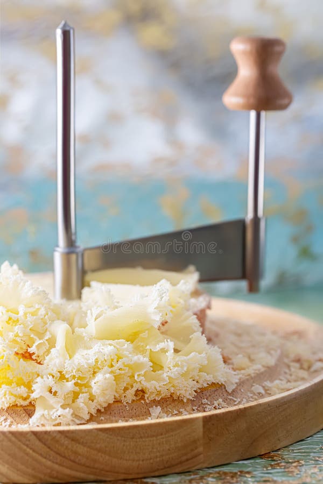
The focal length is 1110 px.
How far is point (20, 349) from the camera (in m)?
0.505
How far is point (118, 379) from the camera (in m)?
0.502
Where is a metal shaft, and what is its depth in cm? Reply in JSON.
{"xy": [67, 172], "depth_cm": 58.7}
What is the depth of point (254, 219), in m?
0.635
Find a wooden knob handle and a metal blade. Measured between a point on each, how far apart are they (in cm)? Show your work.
Wooden knob handle: at (257, 76), depth ≈ 60.9 cm
Metal blade: at (180, 251), depth ≈ 62.4 cm
Offset across the image ≈ 10.6 cm
Depth offset = 62.4 - 60.9 = 1.5 cm
Total distance = sqrt(offset across the image^2 + depth offset^2) = sqrt(10.6^2 + 1.5^2) = 10.7 cm
